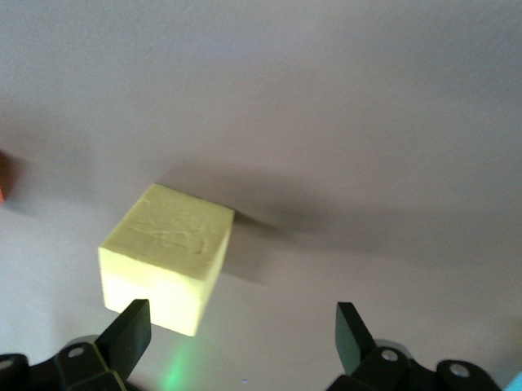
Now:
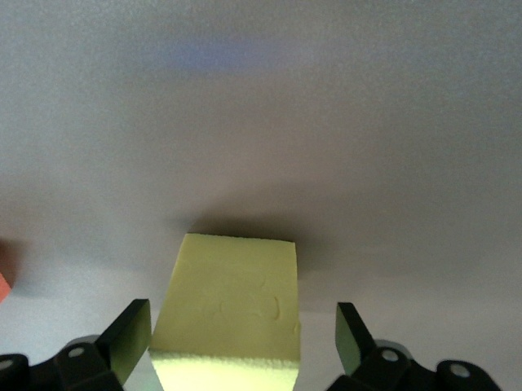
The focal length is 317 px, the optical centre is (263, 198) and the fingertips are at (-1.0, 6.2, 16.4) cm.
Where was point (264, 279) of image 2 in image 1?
[200, 227]
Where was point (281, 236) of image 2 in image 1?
[227, 203]
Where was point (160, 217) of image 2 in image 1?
[137, 165]
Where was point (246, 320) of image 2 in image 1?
[176, 248]
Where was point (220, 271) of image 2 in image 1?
[169, 214]
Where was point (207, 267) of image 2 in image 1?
[161, 209]
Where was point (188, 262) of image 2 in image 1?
[148, 202]
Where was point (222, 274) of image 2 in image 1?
[170, 216]
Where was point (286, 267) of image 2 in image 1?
[221, 224]
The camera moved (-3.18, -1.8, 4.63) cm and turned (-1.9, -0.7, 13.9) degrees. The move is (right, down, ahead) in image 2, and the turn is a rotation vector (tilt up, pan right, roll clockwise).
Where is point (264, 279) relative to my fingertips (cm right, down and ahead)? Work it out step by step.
In image 1: (200, 227)
Lens distortion: small
With the camera's turn undone = (200, 227) rotated by (1.9, 0.7, -13.9) degrees = (212, 230)
Shift in x = 212 - 264 = -52 px
Pixels from centre = 212 - 263 = -51 px
Depth = (focal length * move right - pixels from centre * move ahead) / shift = (317 * (-3.18) - (-51) * 4.63) / (-52) = (-1008.06 - (-236.13)) / (-52) = -771.93 / (-52) = 14.8 cm
Right of the camera = (x - centre x) * depth / focal length = (264 - 263) * 14.8 / 317 = 0.0 cm
Down from the camera = (y - centre y) * depth / focal length = (279 - 198) * 14.8 / 317 = 3.8 cm
Offset = (right, down, depth) - fingertips = (0.0, 3.8, 14.8) - (-1.0, 6.2, 16.4) = (1.0, -2.4, -1.6) cm
Between the fingers? no
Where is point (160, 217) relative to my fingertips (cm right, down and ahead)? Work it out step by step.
In image 1: (137, 165)
Lens distortion: small
With the camera's turn undone = (137, 165) rotated by (1.9, 0.7, -13.9) degrees = (136, 185)
Shift in y = 185 - 217 = -32 px
Pixels from centre = 185 - 198 = -13 px
Depth = (focal length * move down - pixels from centre * move ahead) / shift = (317 * (-1.8) - (-13) * 4.63) / (-32) = (-570.6 - (-60.19)) / (-32) = -510.41 / (-32) = 16.0 cm
Right of the camera = (x - centre x) * depth / focal length = (160 - 263) * 16.0 / 317 = -5.2 cm
Down from the camera = (y - centre y) * depth / focal length = (217 - 198) * 16.0 / 317 = 1.0 cm
Offset = (right, down, depth) - fingertips = (-5.2, 1.0, 16.0) - (-1.0, 6.2, 16.4) = (-4.2, -5.2, -0.4) cm
Between the fingers? no
